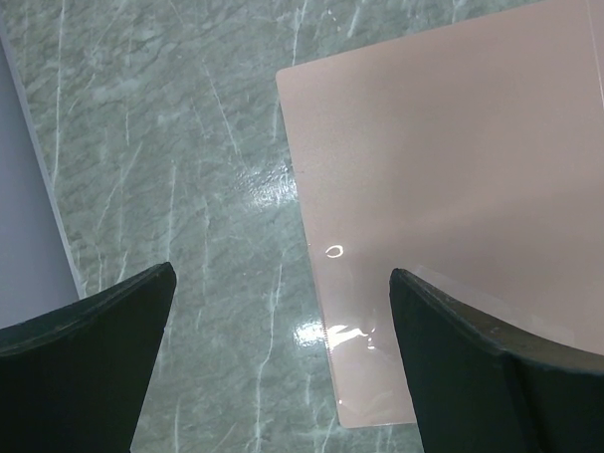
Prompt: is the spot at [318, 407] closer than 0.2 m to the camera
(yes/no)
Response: No.

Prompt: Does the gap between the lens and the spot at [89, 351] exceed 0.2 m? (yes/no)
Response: No.

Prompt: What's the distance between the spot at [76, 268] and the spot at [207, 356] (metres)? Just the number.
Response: 0.156

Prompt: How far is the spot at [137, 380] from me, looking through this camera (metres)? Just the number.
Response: 0.117

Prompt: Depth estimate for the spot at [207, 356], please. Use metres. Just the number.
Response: 0.352

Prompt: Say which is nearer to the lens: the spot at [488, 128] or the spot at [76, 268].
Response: spot at [488, 128]

